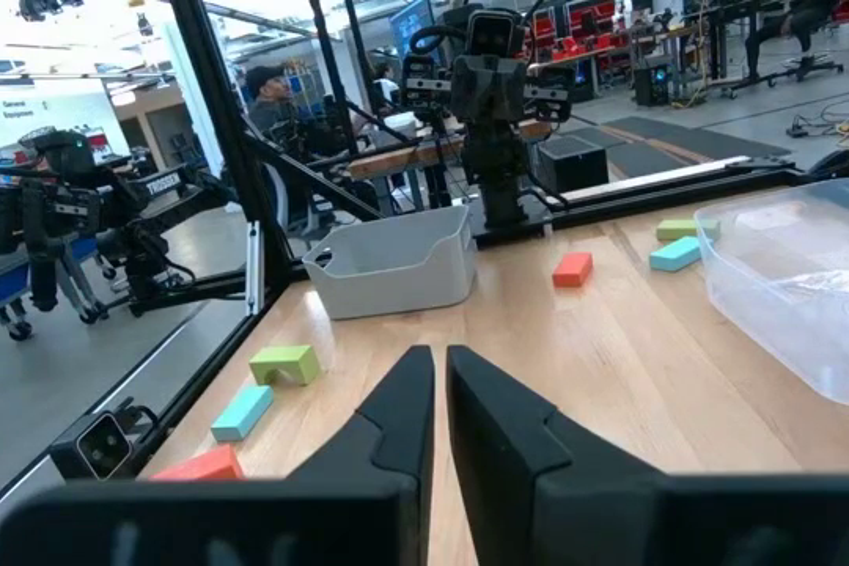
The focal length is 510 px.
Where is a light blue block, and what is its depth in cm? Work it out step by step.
Position in the image: (233, 425)
Opposite edges: (220, 441), (266, 387)
Apparent span = √((266 - 220)² + (441 - 387)²) = 71 px
True span ≈ 6.2 cm
Depth = focal length × true span / apparent span = 510 × 6.2 / 71 = 44.5 cm
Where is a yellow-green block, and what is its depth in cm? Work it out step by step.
Position in the image: (290, 360)
Opposite edges: (250, 365), (319, 365)
Apparent span = 319 - 250 = 69 px
True span ≈ 6.9 cm
Depth = focal length × true span / apparent span = 510 × 6.9 / 69 = 51.0 cm
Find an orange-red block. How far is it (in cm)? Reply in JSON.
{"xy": [573, 272], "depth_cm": 54.4}
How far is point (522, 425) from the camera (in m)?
0.070
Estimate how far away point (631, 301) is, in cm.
48.9
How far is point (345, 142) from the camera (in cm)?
222.3
